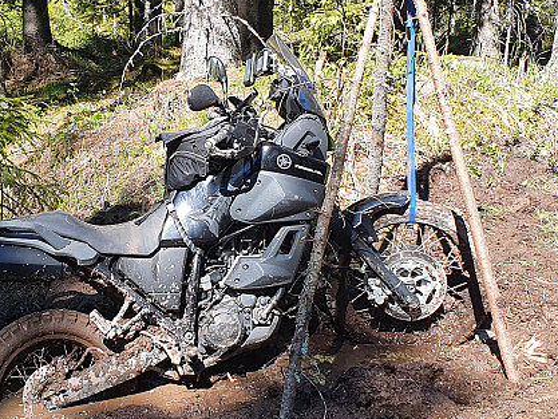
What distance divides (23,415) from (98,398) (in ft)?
1.39

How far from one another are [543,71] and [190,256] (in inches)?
260

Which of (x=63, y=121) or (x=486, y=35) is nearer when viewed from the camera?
(x=63, y=121)

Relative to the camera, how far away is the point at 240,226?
441 centimetres

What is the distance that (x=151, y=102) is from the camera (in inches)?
347

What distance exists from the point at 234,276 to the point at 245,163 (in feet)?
2.14

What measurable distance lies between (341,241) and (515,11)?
30.4 feet

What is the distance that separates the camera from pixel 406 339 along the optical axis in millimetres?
5083

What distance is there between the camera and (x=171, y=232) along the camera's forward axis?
429 cm

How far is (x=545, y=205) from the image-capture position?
22.9ft

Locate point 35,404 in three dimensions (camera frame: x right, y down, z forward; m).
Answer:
(-1.34, 1.07, 4.13)

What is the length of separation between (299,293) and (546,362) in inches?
57.9

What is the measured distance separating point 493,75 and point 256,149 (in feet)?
17.0

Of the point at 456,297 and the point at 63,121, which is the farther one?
the point at 63,121

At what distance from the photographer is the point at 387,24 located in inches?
188

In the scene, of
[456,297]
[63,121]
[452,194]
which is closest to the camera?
[456,297]

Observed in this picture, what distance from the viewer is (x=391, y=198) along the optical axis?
5037mm

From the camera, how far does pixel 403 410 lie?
13.3 ft

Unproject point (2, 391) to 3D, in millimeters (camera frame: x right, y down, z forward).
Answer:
(-1529, 1003, 4135)

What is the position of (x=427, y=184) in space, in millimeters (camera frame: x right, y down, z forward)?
(1344, -235, 7009)

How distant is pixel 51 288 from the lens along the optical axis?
18.3 ft

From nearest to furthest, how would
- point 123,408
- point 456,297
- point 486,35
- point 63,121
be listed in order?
1. point 123,408
2. point 456,297
3. point 63,121
4. point 486,35
